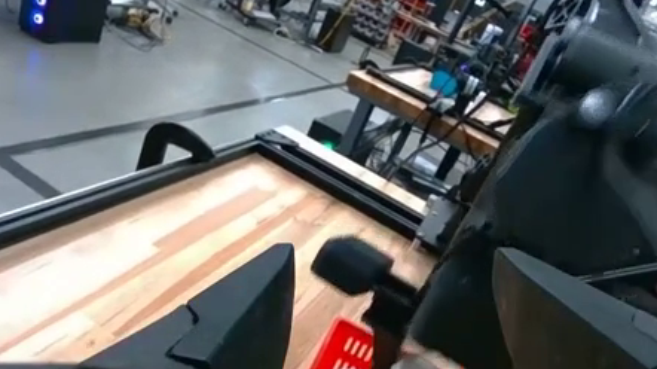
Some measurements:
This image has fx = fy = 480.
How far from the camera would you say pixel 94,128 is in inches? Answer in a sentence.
Relative to the camera, pixel 94,128 sits at a depth of 99.1 inches.
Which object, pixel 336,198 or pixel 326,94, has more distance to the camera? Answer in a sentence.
Measured from the camera, the farther of pixel 336,198 and pixel 326,94 is pixel 326,94.
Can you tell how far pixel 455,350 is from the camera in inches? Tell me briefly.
The image puts pixel 455,350 at a depth of 9.1 inches.
